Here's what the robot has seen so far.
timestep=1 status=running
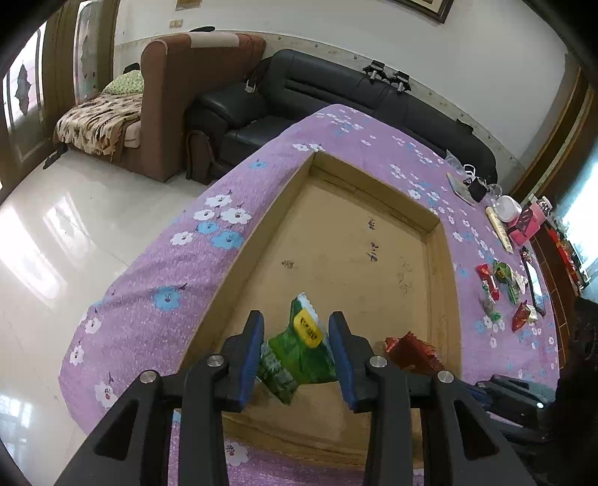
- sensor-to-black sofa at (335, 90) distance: 45 in.
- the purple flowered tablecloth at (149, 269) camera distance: 6 in.
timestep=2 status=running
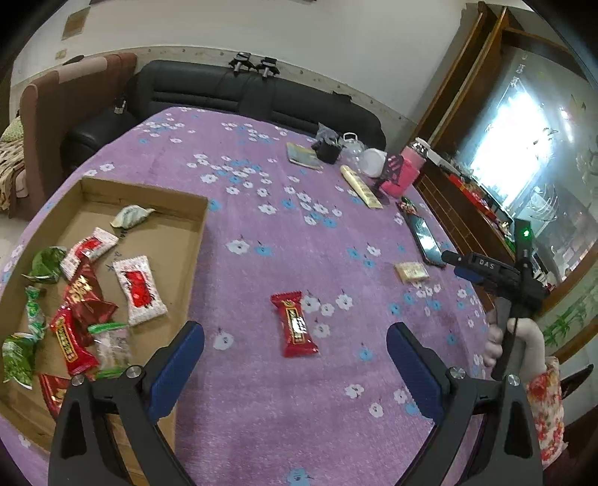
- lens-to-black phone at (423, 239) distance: 18 in.
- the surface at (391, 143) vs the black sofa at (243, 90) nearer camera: The black sofa at (243, 90).
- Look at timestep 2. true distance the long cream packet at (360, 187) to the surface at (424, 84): 67 in.
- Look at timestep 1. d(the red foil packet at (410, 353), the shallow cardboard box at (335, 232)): 6 in.
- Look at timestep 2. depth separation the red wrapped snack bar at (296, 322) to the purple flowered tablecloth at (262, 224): 4 in.
